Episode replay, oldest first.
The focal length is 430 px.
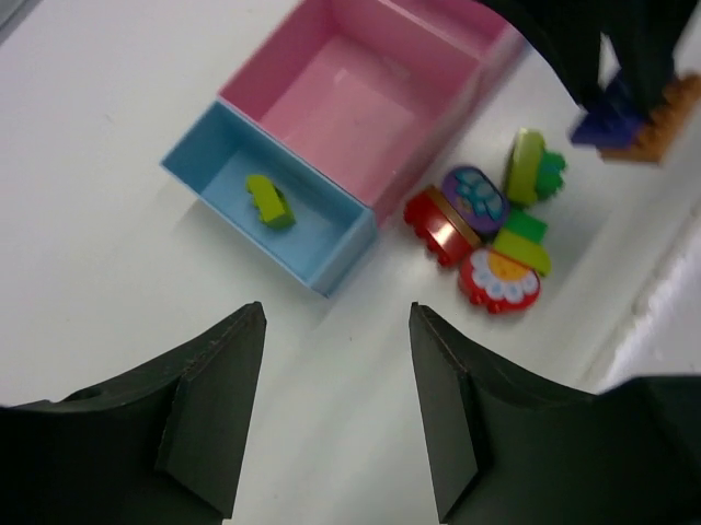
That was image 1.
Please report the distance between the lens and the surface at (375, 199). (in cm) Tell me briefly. Looks like 31.4 centimeters.
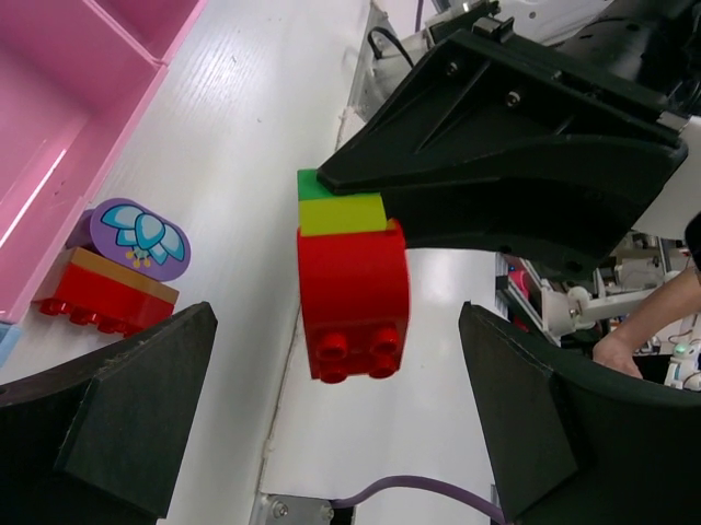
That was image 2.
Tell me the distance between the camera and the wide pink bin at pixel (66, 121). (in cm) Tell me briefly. Somewhere near 25.2 centimeters.
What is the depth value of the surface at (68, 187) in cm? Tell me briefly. About 20.6 centimeters.
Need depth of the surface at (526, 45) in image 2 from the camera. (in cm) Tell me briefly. About 17.4 centimeters.
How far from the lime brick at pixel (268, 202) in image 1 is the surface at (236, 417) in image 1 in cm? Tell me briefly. Looks like 26.5 centimeters.
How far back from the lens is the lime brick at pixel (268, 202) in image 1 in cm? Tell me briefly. Looks like 36.3 centimeters.
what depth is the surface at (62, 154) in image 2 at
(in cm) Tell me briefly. It's roughly 24.7 centimeters from the lens.
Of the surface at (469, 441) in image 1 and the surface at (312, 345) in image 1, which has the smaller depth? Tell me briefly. The surface at (469, 441) in image 1 is nearer.
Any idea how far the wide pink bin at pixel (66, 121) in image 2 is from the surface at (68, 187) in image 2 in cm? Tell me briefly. Around 7.3 centimeters.
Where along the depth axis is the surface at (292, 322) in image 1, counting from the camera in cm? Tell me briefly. Looks like 37.6 centimeters.
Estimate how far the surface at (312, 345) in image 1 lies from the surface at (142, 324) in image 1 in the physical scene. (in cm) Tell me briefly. That's roughly 16.1 centimeters.
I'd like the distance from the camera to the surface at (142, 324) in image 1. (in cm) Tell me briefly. It's roughly 39.1 centimeters from the lens.
